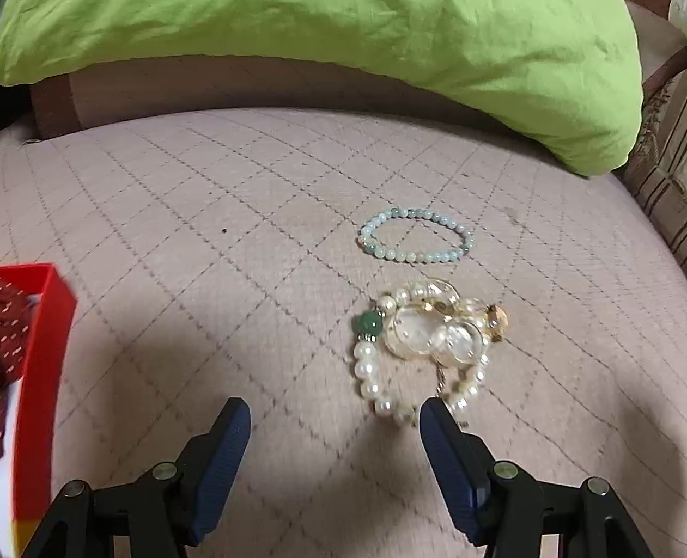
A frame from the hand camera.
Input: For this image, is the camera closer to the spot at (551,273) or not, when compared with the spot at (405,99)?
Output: yes
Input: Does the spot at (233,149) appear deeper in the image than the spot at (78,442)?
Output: yes
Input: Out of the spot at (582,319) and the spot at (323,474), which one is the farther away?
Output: the spot at (582,319)
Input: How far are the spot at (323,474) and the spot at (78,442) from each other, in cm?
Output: roughly 10.8 cm
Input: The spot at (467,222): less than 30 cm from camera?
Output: yes
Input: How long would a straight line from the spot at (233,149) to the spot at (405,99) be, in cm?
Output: roughly 18.2 cm
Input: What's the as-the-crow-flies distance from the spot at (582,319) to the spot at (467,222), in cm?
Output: roughly 10.3 cm
